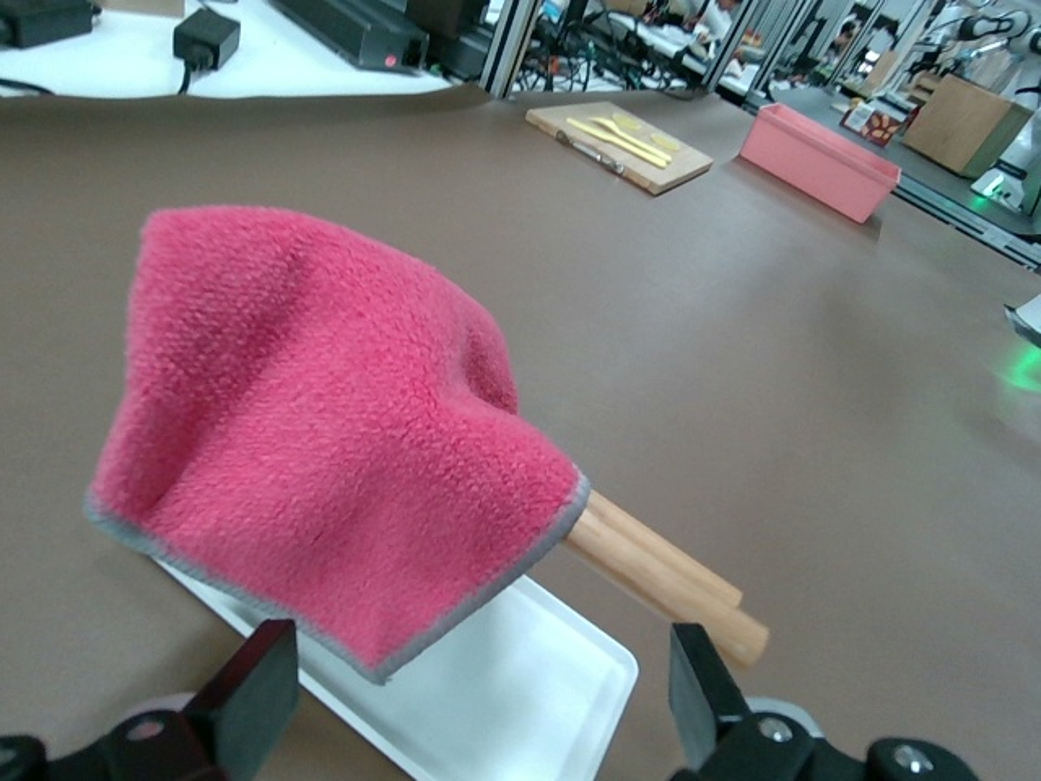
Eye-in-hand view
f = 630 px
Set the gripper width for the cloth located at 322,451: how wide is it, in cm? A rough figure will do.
13 cm
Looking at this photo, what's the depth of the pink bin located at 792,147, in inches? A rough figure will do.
50 in
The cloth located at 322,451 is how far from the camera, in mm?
172 mm
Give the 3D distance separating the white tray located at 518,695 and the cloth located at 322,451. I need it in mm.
170 mm
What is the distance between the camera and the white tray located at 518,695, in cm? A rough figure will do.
28 cm
